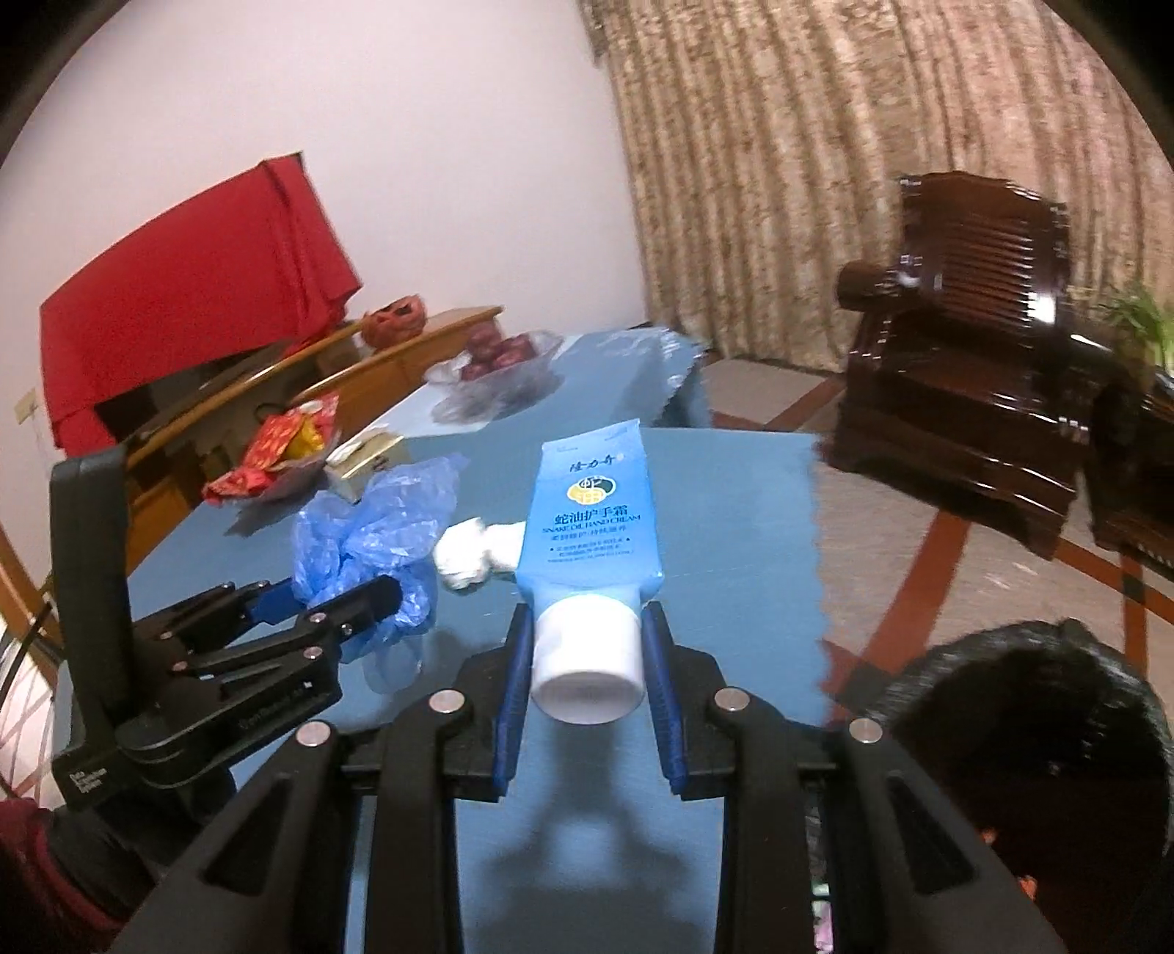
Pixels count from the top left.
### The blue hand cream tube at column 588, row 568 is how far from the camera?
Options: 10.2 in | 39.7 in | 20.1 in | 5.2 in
5.2 in

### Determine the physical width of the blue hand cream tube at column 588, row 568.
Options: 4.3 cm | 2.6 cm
4.3 cm

